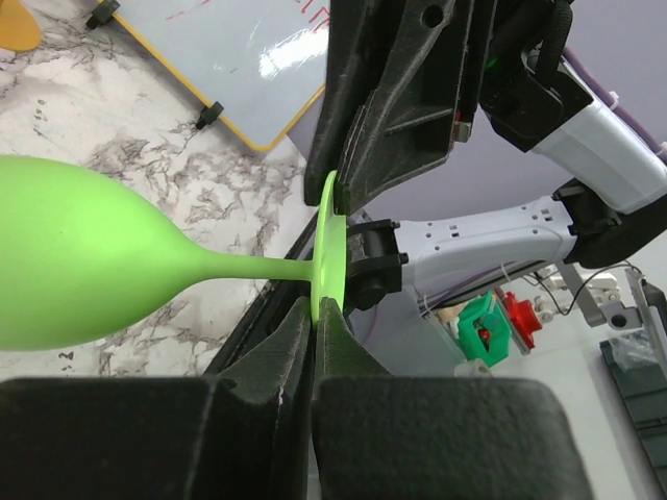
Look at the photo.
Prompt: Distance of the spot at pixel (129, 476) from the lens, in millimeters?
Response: 29 mm.

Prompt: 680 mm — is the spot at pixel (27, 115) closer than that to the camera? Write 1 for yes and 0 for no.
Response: 1

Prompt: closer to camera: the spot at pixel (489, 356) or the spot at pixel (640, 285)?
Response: Should be the spot at pixel (640, 285).

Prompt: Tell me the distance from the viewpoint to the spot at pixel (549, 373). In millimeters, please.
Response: Close to 2527 mm.

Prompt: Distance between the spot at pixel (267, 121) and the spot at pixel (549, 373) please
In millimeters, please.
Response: It's about 2598 mm.

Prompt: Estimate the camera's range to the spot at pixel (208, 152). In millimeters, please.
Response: Depth: 520 mm.

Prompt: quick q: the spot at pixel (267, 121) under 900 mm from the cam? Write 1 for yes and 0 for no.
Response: 1

